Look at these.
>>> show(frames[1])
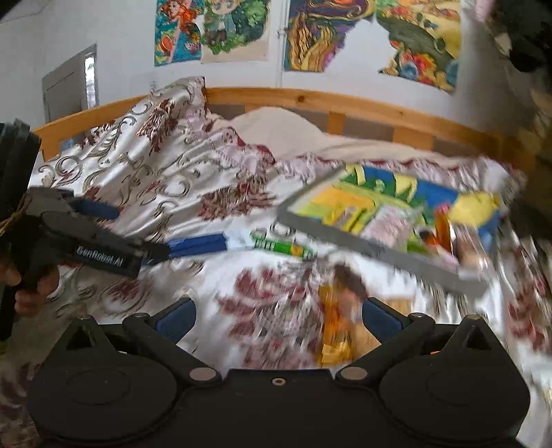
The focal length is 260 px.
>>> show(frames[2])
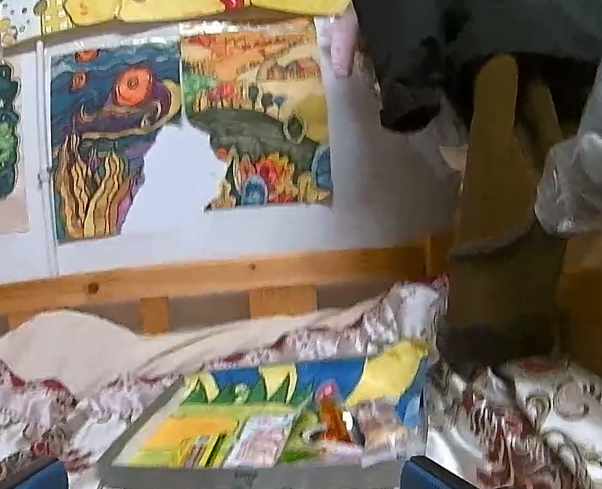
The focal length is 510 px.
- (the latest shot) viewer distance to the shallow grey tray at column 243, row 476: 45 centimeters.
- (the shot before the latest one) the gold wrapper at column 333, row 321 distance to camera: 26 centimeters.
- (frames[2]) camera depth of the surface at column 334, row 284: 91 centimeters.
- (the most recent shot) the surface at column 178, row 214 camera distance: 93 centimeters.
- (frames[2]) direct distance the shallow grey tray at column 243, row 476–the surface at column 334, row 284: 49 centimeters.
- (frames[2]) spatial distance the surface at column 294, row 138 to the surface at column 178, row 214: 26 centimeters.
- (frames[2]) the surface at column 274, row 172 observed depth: 95 centimeters.
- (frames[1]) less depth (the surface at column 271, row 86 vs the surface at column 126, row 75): The surface at column 271, row 86.
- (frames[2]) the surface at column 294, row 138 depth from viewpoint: 95 centimeters.
